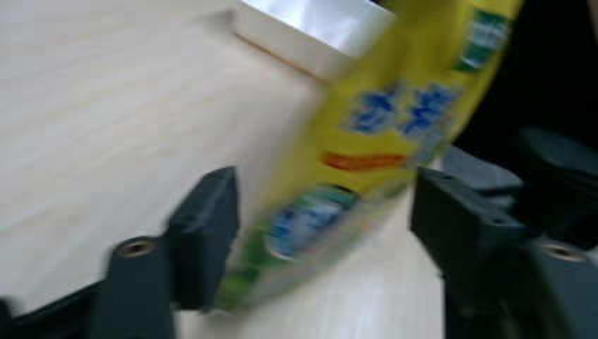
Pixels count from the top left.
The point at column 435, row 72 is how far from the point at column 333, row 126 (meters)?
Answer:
0.042m
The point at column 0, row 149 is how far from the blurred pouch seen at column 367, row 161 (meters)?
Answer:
0.231m
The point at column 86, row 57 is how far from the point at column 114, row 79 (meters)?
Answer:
0.042m
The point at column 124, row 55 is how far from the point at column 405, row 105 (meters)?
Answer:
0.306m
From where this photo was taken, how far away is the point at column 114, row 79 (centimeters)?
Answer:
28.0cm
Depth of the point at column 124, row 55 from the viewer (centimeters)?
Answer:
31.1cm
